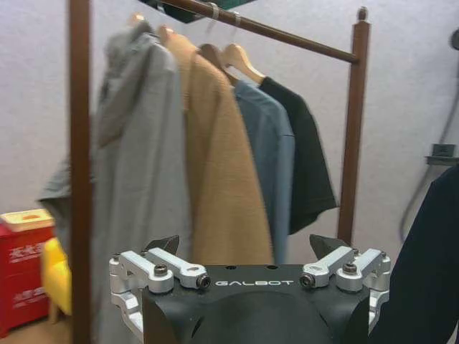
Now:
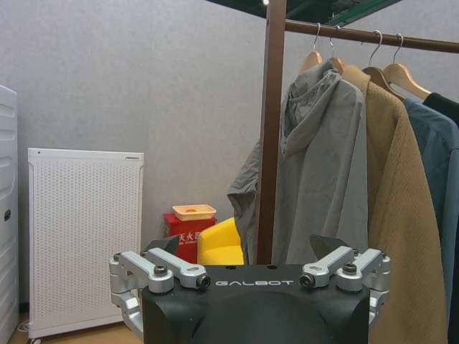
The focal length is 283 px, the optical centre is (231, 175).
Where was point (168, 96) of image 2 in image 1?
out of view
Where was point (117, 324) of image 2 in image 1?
out of view
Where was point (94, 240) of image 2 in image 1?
out of view
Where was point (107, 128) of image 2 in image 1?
out of view
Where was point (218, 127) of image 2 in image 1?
hidden
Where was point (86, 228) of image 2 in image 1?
out of view
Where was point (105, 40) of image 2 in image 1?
out of view
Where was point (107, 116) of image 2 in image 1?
out of view
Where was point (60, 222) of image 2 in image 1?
out of view
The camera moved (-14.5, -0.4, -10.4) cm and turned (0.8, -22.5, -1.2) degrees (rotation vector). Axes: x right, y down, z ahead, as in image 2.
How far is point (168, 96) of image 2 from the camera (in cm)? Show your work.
In image 1: out of view, so can't triangulate
Depth by eye ≈ 203.0 cm
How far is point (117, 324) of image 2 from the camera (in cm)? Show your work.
In image 1: out of view, so can't triangulate
Depth by eye ≈ 164.6 cm
